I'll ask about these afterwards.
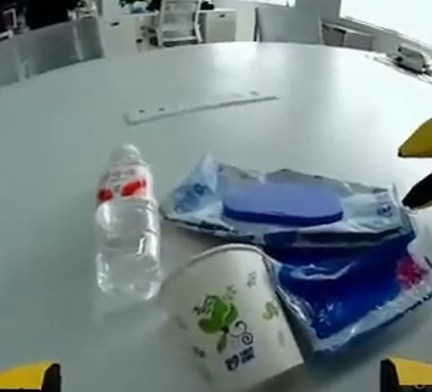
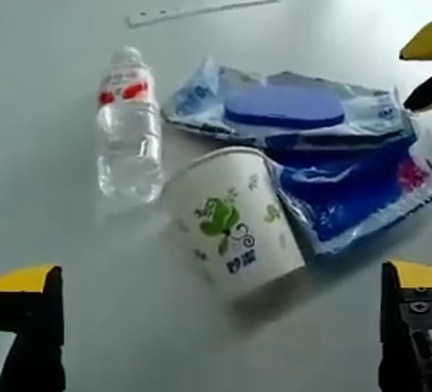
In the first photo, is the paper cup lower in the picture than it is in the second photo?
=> Yes.
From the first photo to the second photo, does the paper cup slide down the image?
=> No.
